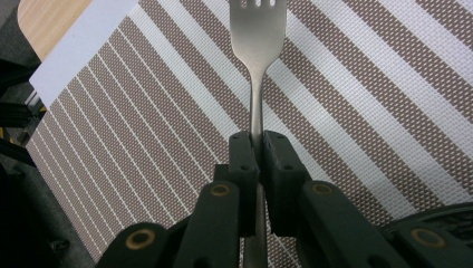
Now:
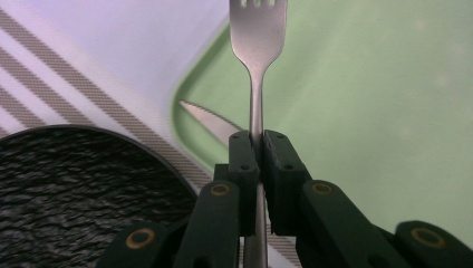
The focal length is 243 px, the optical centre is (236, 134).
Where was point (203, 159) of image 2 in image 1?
out of view
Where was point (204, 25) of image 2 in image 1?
out of view
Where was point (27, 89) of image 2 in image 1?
[445, 110]
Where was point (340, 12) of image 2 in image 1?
out of view
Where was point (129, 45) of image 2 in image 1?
out of view
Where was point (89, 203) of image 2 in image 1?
out of view
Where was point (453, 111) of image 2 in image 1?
out of view
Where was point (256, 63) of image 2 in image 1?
moved
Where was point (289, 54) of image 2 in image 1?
out of view
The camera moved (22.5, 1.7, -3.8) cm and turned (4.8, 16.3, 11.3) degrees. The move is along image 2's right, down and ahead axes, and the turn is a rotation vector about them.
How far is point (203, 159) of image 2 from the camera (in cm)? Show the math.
In image 1: out of view, so can't triangulate
Estimated depth ≈ 17.0 cm
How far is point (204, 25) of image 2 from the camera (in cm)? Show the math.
In image 1: out of view, so can't triangulate
Estimated depth ≈ 18.5 cm
